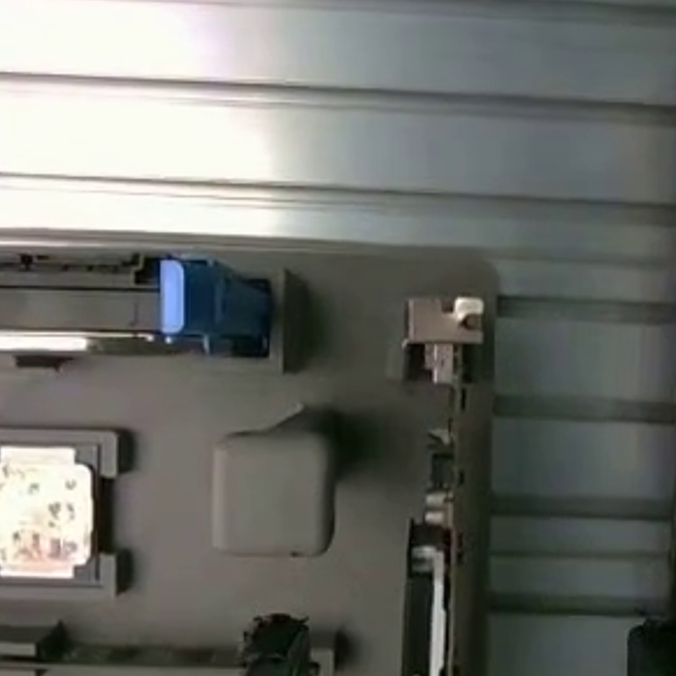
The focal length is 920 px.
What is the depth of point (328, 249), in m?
0.365
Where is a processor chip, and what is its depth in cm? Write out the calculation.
Location: (36, 491)
Edge pixels: (36, 447), (36, 577)
Size in the image = 577 - 447 = 130 px
True size ≈ 4.9 cm
Depth = focal length * true size / size in the image = 920 * 4.9 / 130 = 34.7 cm
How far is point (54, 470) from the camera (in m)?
0.344
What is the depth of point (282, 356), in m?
0.321
